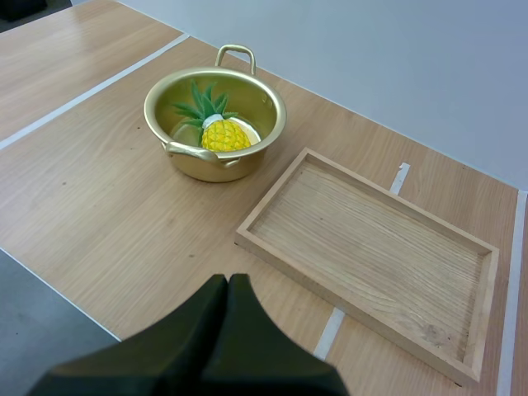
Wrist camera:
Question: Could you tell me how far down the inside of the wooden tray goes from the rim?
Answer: ~1.6 cm.

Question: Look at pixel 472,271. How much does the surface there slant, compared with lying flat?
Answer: ~2 deg.

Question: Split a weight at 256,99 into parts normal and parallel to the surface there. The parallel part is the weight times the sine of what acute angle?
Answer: ~82 deg.

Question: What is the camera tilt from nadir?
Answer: ~37 deg.

